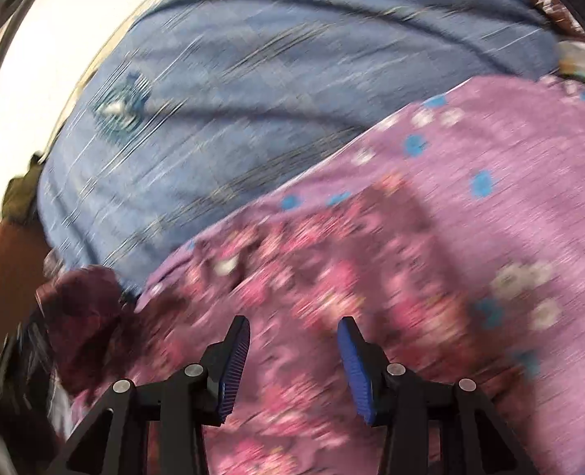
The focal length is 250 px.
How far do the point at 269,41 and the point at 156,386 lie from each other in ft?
1.072

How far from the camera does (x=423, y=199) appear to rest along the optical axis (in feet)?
0.586

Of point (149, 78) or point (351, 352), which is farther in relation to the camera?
point (149, 78)

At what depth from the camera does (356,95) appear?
0.797 feet

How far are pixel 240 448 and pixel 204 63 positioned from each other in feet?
1.310

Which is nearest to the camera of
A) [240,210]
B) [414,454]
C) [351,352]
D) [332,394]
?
[414,454]

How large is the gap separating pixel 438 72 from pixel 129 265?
58.3 centimetres

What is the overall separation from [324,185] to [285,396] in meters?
0.212

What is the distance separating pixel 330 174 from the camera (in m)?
0.272

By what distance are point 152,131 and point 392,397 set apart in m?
0.401

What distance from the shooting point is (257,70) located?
0.250 m

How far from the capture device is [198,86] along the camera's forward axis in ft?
0.875

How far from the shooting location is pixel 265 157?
299 millimetres

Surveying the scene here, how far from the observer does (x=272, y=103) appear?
0.262 m

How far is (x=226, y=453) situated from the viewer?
0.127 metres

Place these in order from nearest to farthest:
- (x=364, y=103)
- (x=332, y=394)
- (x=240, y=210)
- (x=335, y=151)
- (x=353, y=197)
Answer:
(x=332, y=394) < (x=353, y=197) < (x=364, y=103) < (x=335, y=151) < (x=240, y=210)

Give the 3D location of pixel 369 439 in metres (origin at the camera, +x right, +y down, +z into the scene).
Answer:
(0.041, 0.106, 0.097)

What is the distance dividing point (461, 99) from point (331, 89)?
14.6 cm

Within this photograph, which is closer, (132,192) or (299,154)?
(299,154)

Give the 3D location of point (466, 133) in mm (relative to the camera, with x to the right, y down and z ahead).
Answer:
(166, -103, 185)

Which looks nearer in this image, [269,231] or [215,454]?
[215,454]

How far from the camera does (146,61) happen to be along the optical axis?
25.8 centimetres

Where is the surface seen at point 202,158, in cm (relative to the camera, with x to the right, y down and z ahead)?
(-12.0, -10.8, 31.3)
